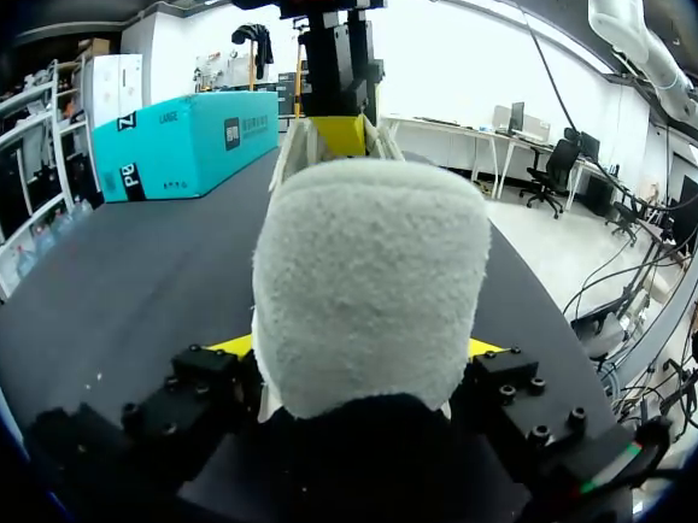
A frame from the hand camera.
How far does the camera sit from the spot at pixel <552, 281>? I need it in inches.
53.9 in
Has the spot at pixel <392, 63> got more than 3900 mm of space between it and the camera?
No
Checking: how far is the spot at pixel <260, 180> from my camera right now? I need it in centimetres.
38.4 cm
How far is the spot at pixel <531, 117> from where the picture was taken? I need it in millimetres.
2460 mm
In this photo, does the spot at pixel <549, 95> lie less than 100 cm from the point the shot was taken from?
No
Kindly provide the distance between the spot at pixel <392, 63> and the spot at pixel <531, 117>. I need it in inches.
83.2 in
